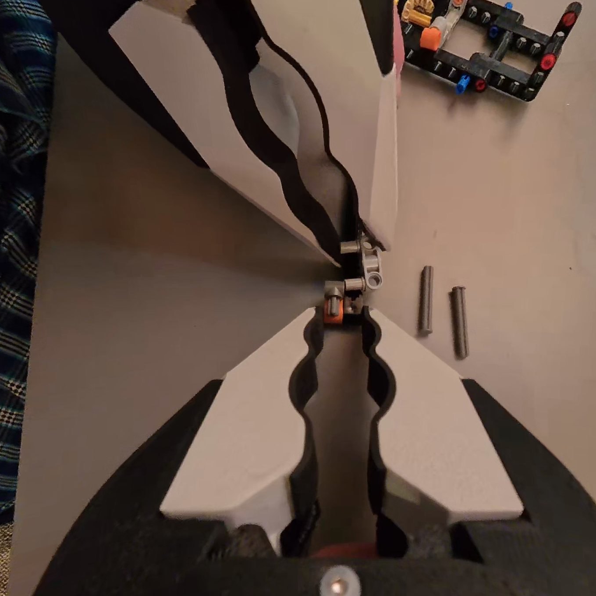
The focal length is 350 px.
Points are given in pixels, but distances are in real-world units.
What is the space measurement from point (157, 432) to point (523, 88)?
22.3cm

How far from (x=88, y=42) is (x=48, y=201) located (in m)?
0.098

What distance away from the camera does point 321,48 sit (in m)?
0.102

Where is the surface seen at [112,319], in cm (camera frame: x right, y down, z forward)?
(-8.0, 1.2, 16.8)

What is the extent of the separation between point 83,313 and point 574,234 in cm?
23.0

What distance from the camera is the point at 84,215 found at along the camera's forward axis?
0.189m

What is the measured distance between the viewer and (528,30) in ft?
0.638

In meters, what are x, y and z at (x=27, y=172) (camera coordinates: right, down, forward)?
(-0.132, -0.059, 0.207)

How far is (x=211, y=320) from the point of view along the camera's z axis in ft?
0.534

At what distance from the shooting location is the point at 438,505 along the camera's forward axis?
0.186 feet

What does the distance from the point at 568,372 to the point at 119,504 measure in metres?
0.166

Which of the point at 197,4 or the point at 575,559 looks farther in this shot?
the point at 197,4

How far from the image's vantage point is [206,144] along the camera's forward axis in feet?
0.427

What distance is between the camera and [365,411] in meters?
0.140

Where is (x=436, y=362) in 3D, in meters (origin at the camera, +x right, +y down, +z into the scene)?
(0.040, 0.019, 0.094)

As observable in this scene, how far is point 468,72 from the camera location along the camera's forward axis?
0.185 metres

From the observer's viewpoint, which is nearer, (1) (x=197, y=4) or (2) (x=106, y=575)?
(2) (x=106, y=575)

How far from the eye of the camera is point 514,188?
0.171 m

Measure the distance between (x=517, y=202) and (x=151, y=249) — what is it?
177mm

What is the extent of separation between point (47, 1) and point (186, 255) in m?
0.086
